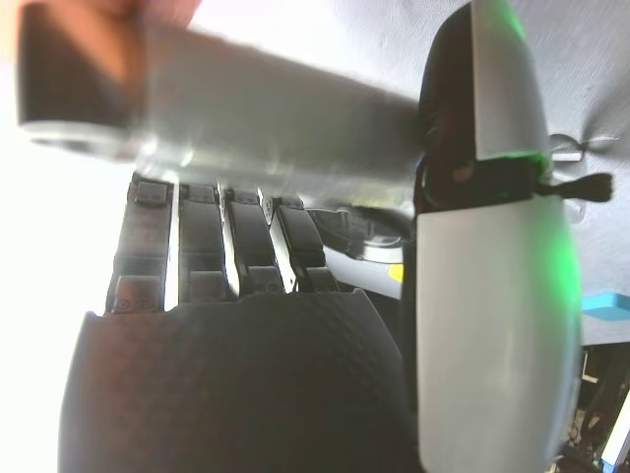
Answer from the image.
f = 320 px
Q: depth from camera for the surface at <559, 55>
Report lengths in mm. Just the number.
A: 129
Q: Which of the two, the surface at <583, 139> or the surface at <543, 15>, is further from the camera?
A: surface at <583, 139>
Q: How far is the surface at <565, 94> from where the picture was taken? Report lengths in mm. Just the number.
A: 144
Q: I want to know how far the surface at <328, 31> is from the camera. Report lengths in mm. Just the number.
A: 155
